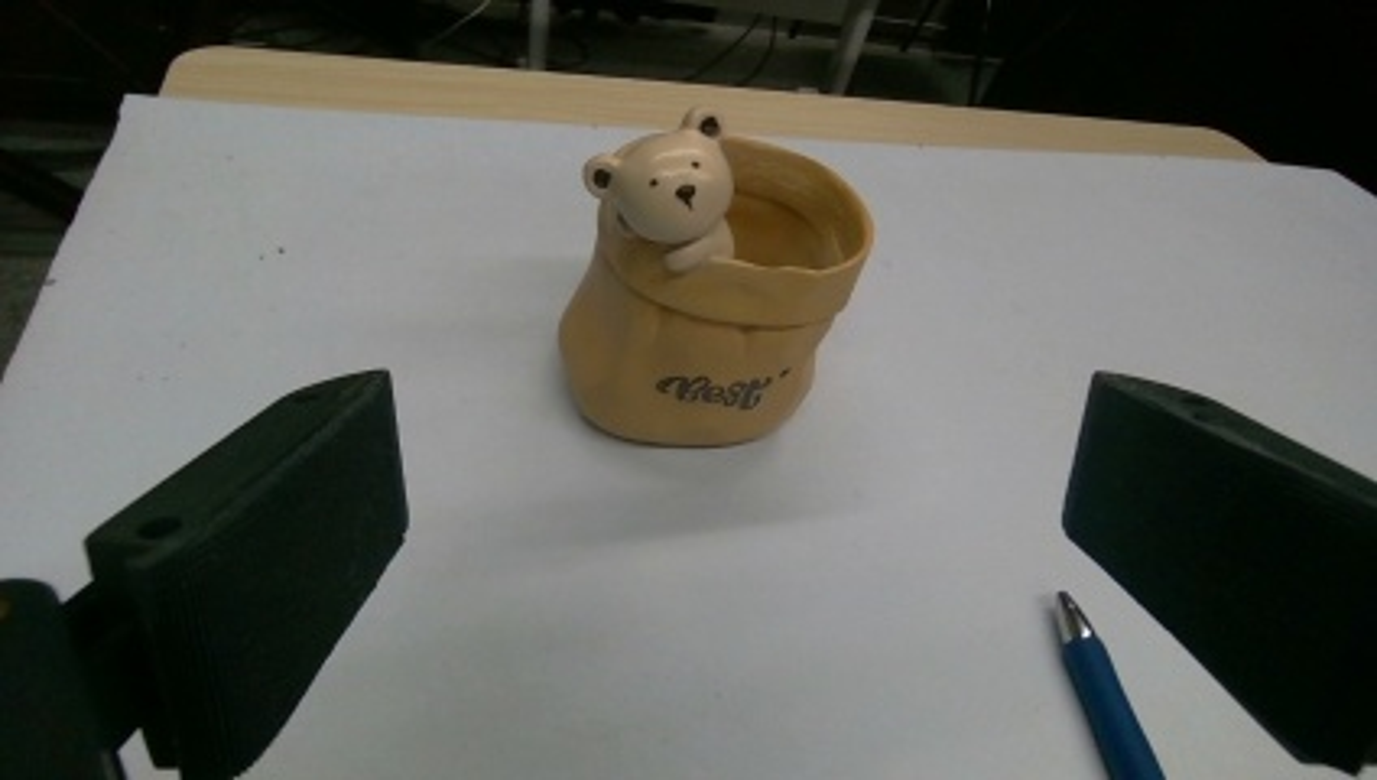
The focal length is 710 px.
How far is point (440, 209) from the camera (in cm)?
29.3
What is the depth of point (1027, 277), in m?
0.353
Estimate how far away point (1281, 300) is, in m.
0.396
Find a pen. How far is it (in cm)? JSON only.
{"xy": [1115, 729], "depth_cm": 19.2}
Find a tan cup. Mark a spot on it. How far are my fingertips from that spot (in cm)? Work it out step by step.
Where the fingertips would meet: at (751, 402), depth ≈ 11.2 cm
Tan cup: at (686, 346), depth ≈ 19.6 cm
Forward = object depth - fingertip depth = 19.6 - 11.2 = 8.4 cm
Right of the fingertips ≈ -1.0 cm
Down from the fingertips ≈ -1.4 cm
Distance = √(forward² + right² + down²) = √(8.4² + (-1.0)² + (-1.4)²) = 8.6 cm
